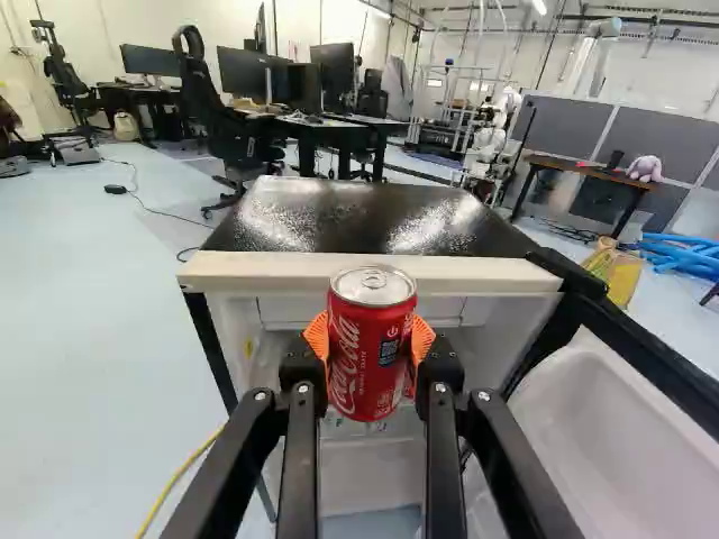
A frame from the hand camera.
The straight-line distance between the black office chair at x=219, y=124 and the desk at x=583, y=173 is 2.936 metres.
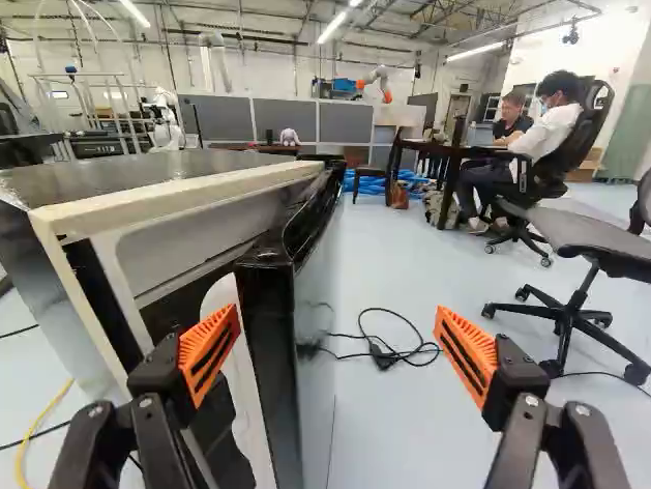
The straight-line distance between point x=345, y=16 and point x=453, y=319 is 7.361 metres.
